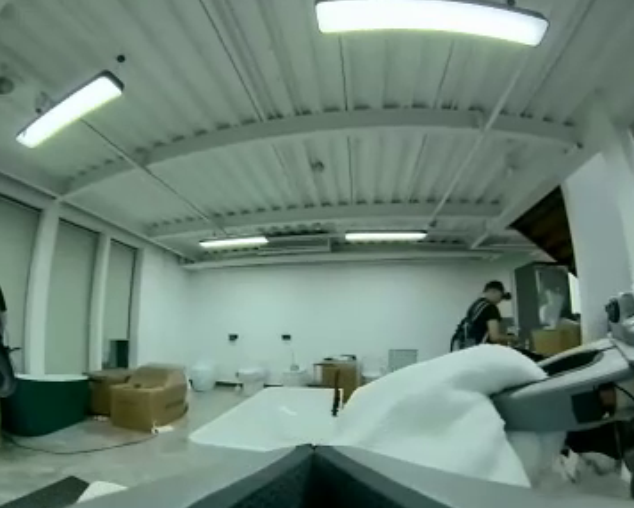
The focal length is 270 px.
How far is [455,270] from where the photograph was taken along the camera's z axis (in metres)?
4.97

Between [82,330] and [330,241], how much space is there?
4.20 metres

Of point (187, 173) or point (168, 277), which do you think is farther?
point (168, 277)

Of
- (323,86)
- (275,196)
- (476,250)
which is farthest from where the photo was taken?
(476,250)

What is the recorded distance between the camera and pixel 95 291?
3316mm

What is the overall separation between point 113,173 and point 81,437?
9.135 ft

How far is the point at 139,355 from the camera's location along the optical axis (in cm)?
385.6

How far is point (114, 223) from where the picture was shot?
362.1 centimetres

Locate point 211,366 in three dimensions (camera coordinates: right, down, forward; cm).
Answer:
(-212.4, 216.4, 478.8)

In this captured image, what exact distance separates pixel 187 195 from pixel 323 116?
7.241 ft

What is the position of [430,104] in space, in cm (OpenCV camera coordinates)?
(92.9, -128.3, 213.3)

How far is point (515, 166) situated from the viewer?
277.7 centimetres

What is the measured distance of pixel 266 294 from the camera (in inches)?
209.91

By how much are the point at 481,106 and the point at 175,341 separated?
5932 millimetres

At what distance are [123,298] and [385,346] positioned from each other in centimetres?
477.2

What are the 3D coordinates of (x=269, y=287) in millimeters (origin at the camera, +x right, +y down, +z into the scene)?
(-953, 665, 5365)

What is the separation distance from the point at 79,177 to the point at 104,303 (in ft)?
6.50

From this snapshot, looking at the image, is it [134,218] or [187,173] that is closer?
[187,173]

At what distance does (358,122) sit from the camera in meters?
2.21

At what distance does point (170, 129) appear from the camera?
7.577 ft

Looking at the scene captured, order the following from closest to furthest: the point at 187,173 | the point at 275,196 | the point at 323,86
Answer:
the point at 323,86, the point at 187,173, the point at 275,196

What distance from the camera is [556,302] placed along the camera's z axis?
2.84 m

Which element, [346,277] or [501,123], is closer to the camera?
[501,123]
